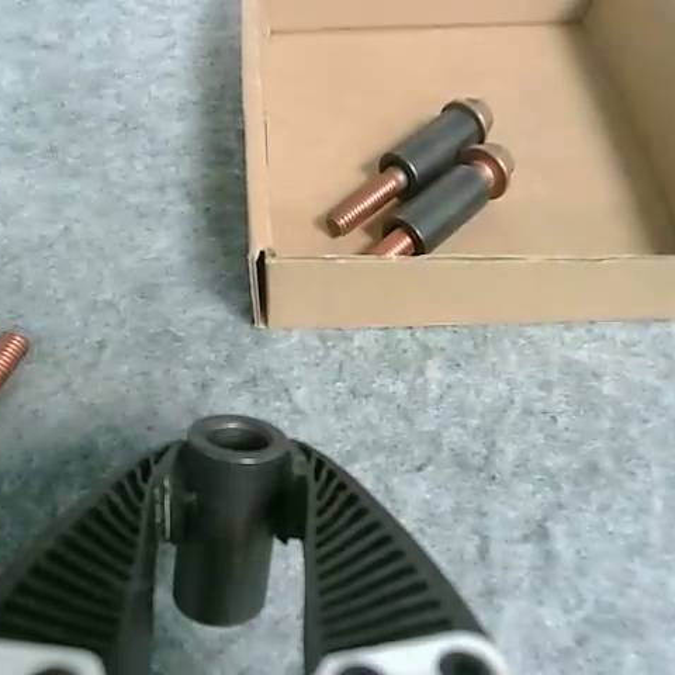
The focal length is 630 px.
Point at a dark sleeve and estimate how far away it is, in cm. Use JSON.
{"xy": [227, 521], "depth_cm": 11.7}
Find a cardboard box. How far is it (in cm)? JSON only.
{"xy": [476, 287], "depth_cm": 17.9}
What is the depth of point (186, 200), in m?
0.23
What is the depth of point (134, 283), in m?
0.21
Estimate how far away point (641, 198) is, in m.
0.22
